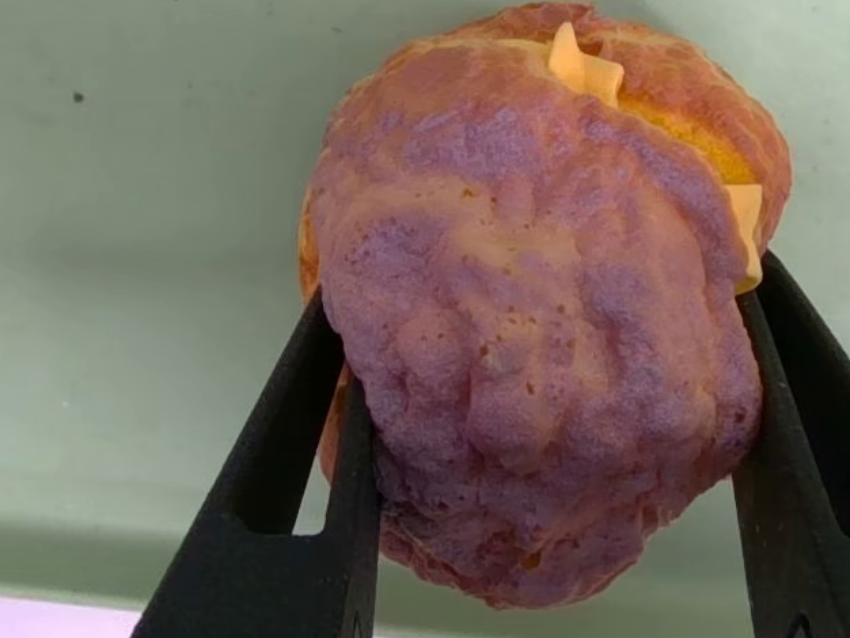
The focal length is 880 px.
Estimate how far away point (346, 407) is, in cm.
10.4
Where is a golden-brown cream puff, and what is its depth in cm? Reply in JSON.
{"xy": [543, 349], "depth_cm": 9.4}
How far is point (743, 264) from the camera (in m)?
0.104
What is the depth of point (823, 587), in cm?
7.8
